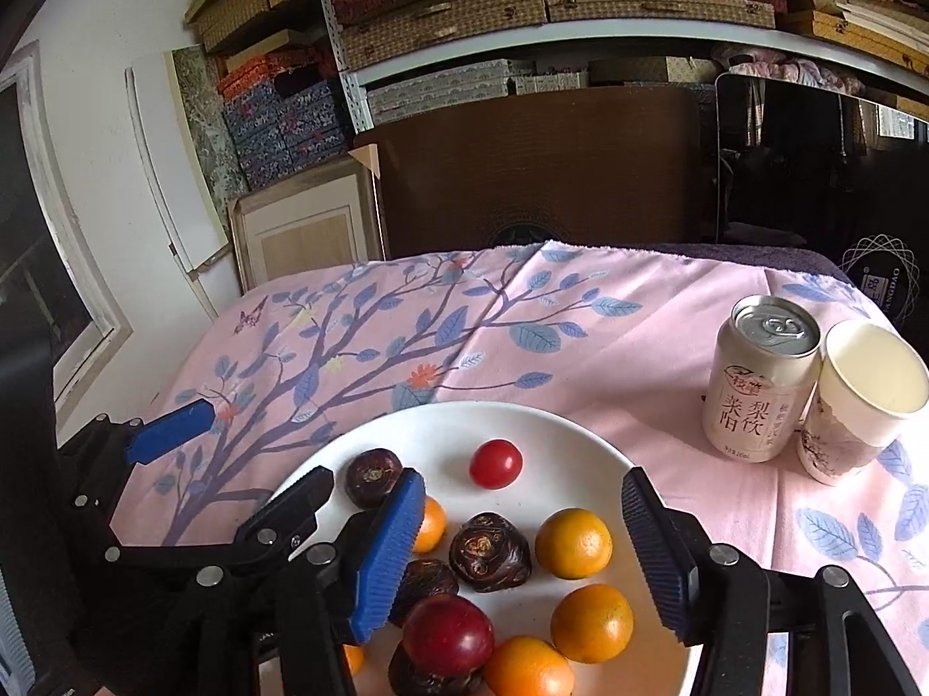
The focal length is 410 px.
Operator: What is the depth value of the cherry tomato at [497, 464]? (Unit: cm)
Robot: ~22.8 centimeters
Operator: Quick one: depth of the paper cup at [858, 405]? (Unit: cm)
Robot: ~14.9 centimeters
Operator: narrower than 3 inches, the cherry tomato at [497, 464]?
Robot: yes
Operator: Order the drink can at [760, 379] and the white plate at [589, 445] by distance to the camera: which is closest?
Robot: the drink can
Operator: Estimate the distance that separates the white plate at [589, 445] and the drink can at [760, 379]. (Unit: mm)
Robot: ~100 millimeters
